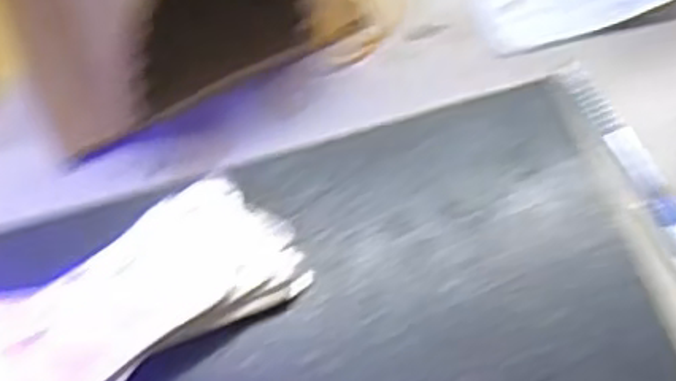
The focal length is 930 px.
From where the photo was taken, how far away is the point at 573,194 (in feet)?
1.365

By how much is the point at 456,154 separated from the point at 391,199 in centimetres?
3.6

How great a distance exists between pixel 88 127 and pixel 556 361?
0.242m

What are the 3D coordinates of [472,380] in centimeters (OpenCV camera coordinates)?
(5.7, 8.0, 38.7)

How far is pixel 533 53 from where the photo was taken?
0.477 meters

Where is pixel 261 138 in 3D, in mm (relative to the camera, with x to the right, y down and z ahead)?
(-38, -25, 461)

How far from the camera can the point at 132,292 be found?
1.238 feet

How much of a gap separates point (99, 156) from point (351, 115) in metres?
0.126

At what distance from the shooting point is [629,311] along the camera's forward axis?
1.311ft

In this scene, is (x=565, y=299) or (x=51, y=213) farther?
(x=51, y=213)

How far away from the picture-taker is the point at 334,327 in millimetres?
400

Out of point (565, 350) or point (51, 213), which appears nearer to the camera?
point (565, 350)

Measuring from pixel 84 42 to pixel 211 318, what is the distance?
0.150m

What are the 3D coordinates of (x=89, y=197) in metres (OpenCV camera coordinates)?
(-0.119, 0.004, 0.448)

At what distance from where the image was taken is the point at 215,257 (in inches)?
15.16

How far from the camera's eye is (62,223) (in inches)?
17.13

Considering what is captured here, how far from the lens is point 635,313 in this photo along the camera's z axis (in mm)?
400

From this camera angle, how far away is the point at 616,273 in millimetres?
406

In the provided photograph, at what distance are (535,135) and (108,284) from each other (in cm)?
20.0

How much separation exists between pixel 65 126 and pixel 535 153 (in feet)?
0.731
